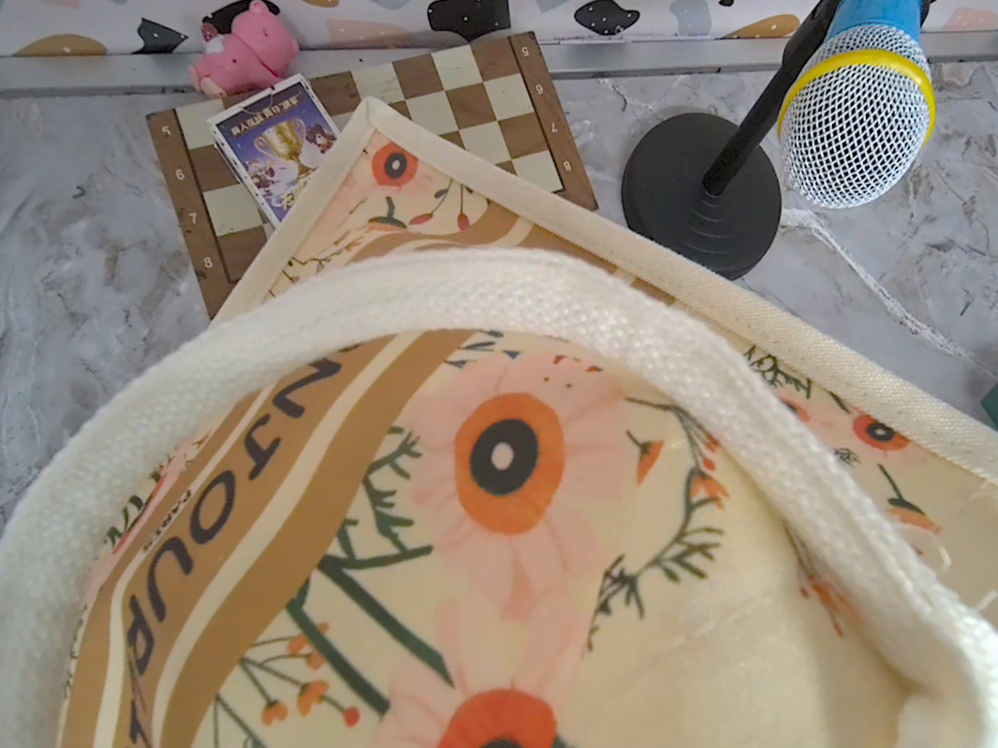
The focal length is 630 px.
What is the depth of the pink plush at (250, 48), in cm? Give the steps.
True size ≈ 6.3 cm
Endpoints: (191, 75), (289, 32)
Size in the image = √((289 - 191)² + (75 - 32)²) = 107 px
Depth = focal length × true size / size in the image = 630 × 6.3 / 107 = 37.1 cm
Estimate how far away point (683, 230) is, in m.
0.423
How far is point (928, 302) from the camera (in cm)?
47.0
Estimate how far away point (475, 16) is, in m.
0.428
